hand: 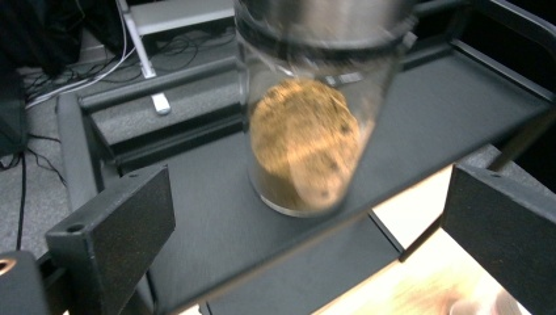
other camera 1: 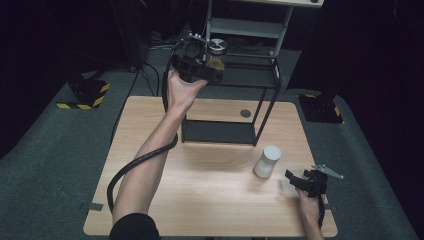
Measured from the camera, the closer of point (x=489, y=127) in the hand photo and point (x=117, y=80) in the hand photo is point (x=489, y=127) in the hand photo.
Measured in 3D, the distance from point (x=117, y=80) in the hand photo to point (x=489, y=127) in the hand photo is 185 centimeters.
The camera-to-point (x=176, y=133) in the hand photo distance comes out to 25 centimeters.
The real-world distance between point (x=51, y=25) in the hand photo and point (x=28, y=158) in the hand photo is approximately 75 centimeters.
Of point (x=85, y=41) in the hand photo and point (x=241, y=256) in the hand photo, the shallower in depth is point (x=241, y=256) in the hand photo.
